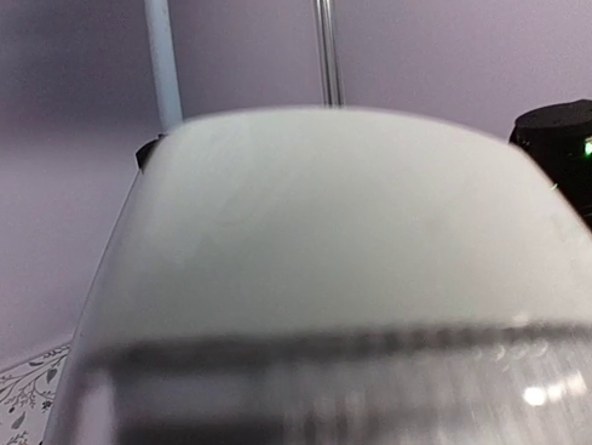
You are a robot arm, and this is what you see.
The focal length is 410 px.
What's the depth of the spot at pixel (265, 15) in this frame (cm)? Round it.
About 72 cm.

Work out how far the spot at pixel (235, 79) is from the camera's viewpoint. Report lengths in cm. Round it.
Looks like 69 cm.

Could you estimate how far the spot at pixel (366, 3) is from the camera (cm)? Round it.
Around 74 cm.

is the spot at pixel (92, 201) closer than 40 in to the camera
Yes

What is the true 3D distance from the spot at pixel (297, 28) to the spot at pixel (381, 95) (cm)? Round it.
Best guess: 22 cm.

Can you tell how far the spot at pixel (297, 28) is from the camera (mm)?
Looks like 776 mm.

